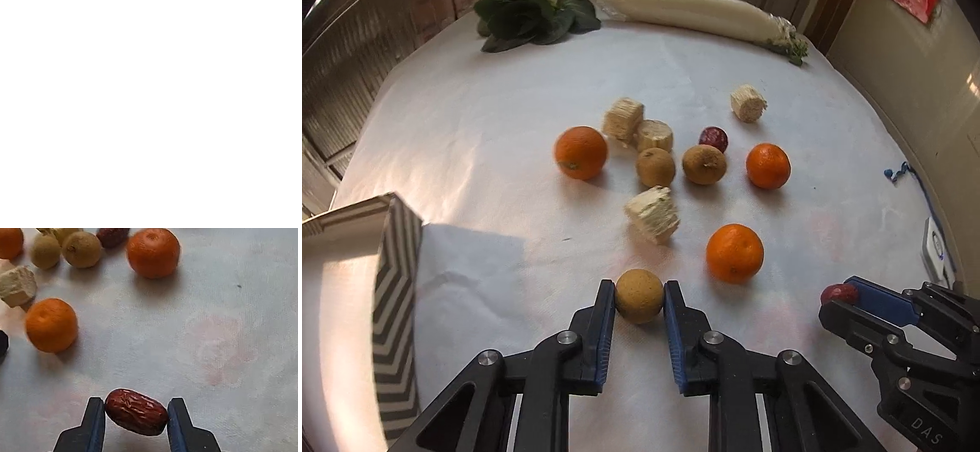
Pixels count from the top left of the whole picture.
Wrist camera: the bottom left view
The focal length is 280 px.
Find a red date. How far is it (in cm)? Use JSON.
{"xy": [138, 417], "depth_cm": 11.4}
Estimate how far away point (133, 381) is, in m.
0.150
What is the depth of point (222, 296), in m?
0.164
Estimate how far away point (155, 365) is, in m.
0.152
